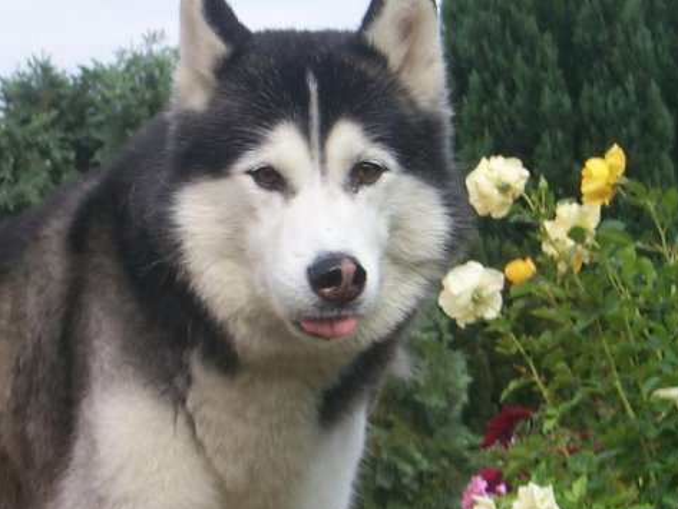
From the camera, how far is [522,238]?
6067mm

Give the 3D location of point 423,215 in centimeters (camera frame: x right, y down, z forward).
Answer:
(22, -10, 336)

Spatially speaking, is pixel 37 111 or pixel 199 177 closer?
pixel 199 177

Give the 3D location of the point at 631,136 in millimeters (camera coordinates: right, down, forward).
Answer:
(1369, -550, 6129)

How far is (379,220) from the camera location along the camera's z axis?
10.6 ft

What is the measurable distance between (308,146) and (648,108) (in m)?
3.39

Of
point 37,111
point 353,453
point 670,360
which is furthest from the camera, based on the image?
point 37,111

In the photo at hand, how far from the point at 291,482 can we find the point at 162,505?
0.40 m

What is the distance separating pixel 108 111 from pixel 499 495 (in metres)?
3.08

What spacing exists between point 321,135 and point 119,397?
33.2 inches

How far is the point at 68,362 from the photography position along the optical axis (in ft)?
11.3

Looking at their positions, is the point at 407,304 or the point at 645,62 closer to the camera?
the point at 407,304

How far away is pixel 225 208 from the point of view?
3.24m

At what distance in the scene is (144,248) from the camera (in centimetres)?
339

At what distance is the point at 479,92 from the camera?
20.7ft

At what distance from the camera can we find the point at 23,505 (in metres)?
3.46

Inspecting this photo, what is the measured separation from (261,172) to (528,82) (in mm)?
3299

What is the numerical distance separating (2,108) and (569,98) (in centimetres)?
267

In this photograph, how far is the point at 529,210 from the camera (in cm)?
358

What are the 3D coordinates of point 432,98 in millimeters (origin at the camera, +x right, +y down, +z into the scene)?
(253, -425, 3551)

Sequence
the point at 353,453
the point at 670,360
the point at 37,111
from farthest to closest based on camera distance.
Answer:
the point at 37,111, the point at 353,453, the point at 670,360

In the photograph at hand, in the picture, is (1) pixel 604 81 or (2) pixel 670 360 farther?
(1) pixel 604 81

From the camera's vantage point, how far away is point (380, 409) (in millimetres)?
5252
